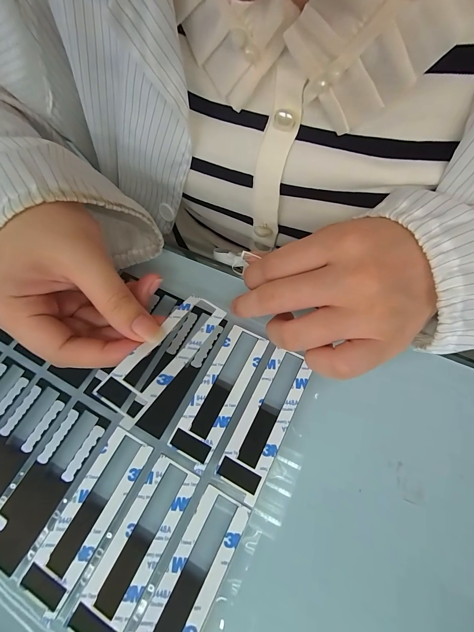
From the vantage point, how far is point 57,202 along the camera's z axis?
6.11 inches

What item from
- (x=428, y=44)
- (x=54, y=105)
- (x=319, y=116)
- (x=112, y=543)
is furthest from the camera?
(x=54, y=105)

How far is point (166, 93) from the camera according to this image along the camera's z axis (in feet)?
0.574

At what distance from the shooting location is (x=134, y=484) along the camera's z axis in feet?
0.544

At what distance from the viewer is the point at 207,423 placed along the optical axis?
177mm

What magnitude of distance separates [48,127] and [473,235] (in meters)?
0.342

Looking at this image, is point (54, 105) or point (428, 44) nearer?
point (428, 44)

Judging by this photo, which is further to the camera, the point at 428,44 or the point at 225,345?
the point at 225,345

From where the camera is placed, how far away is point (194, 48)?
0.565 ft

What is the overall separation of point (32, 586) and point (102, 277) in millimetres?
164

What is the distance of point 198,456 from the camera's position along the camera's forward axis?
17.0 centimetres

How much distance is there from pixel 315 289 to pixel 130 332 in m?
0.103

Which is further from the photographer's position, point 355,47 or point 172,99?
point 172,99

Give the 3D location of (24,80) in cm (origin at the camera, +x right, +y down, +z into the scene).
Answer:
(-16.0, -17.8, 21.7)

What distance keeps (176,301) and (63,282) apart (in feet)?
0.242

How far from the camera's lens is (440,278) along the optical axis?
0.148 meters

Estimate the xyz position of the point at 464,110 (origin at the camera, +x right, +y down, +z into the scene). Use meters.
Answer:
(0.114, -0.103, 0.145)

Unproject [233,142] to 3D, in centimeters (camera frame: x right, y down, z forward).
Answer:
(-0.2, -12.0, 20.0)

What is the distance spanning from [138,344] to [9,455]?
10.8 cm

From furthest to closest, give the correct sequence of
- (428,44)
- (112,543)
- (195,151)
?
(195,151) > (112,543) > (428,44)

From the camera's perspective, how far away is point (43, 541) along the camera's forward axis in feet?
0.517

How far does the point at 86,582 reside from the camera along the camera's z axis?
0.488ft

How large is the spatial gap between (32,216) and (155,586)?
199 mm
